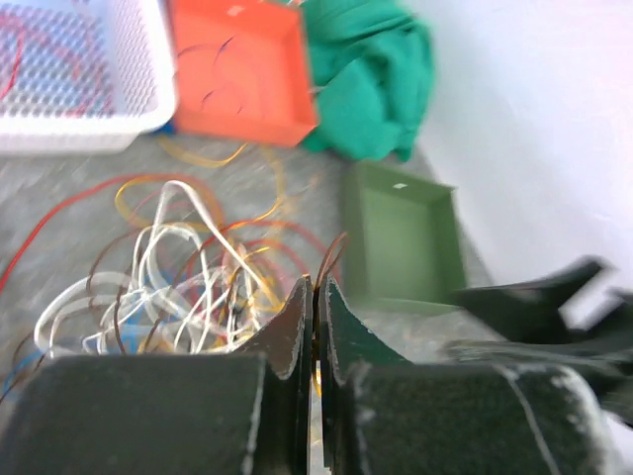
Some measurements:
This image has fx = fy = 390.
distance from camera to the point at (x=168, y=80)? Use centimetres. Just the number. 36.2
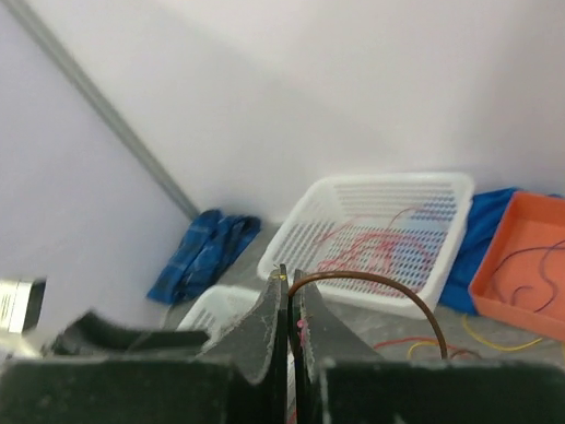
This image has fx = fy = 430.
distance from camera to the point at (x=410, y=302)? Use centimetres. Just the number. 57.0
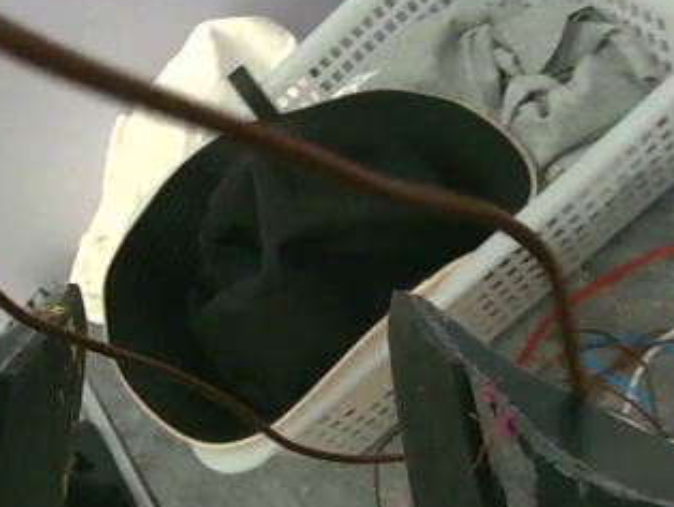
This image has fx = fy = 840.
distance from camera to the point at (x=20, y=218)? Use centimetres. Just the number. 80.6
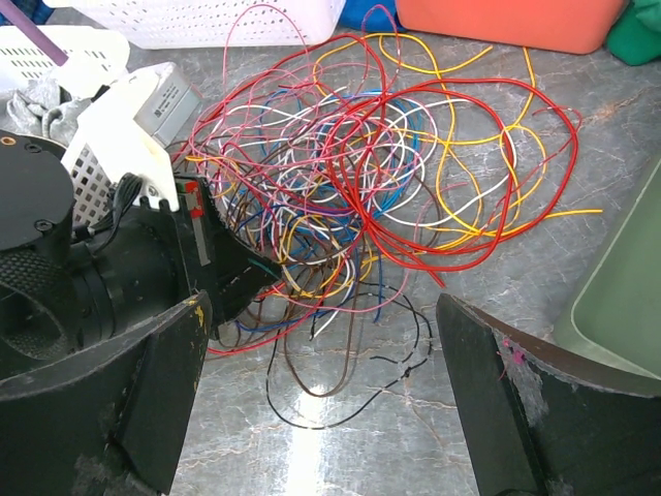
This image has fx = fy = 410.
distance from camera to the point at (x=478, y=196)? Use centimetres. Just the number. 31.2
